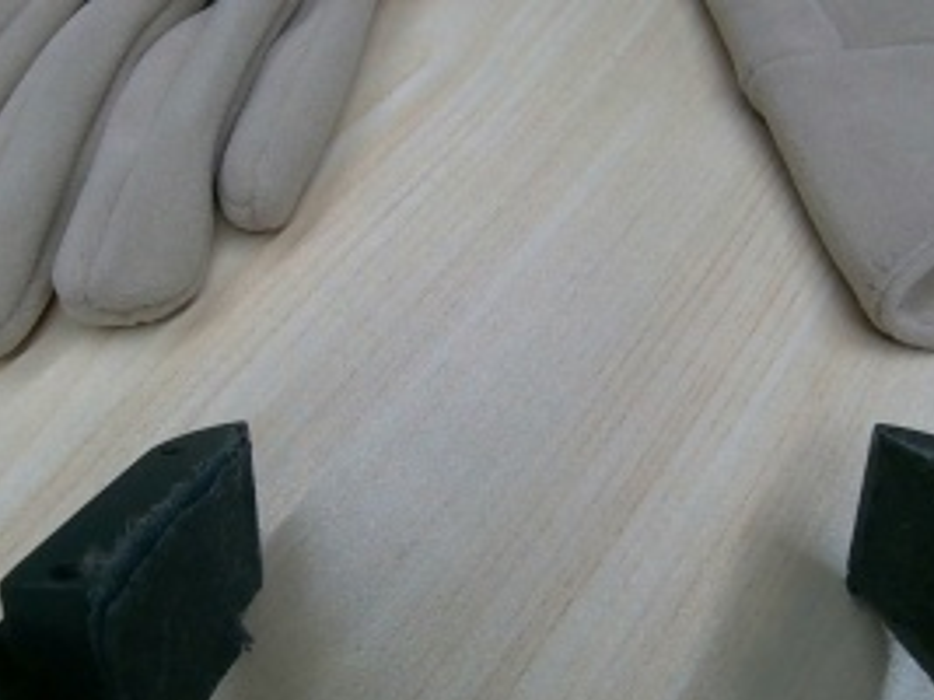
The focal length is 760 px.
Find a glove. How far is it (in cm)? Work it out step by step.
Pixel: (78, 201)
Endpoints: (15, 86), (212, 219)
Size in the image = √((212 - 15)² + (219 - 86)²) = 238 px
Actual size ≈ 4.1 cm
Depth = focal length × actual size / size in the image = 760 × 4.1 / 238 = 13.1 cm
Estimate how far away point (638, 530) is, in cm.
10.8
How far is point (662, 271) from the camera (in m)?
0.130
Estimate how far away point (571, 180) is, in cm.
13.9
